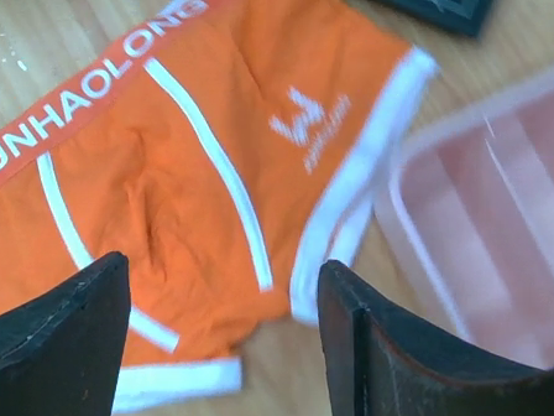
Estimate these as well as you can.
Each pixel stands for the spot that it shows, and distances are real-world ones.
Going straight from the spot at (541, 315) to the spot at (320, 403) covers 5.7 inches.
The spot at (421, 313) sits 13.5 inches from the camera.
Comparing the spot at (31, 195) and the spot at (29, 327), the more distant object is the spot at (31, 195).
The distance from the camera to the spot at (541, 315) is 13.2 inches.
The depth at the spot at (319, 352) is 13.2 inches.
